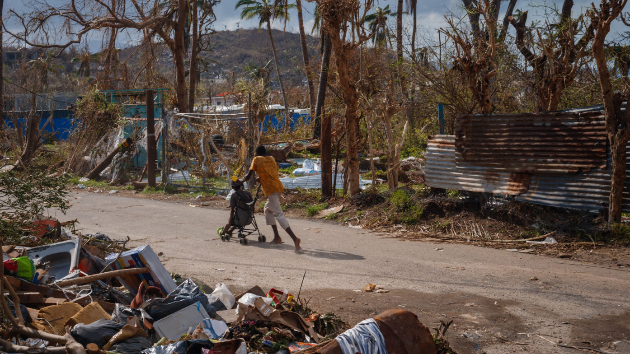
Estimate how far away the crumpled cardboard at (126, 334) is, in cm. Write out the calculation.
Edges: (101, 349), (147, 333)
True size: about 41.2 cm
Size in the image = sqrt((147 - 101)^2 + (349 - 333)^2) = 49 px
Focal length: about 550 px
Distance from the camera = focal length * true size / size in the image = 550 * 41.2 / 49 = 462.4 cm
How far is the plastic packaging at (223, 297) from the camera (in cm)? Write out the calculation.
Edges: (216, 286), (233, 304)
True size: about 27.1 cm
Size in the image = sqrt((233 - 216)^2 + (304 - 286)^2) = 25 px
Distance from the camera = focal length * true size / size in the image = 550 * 27.1 / 25 = 596.2 cm
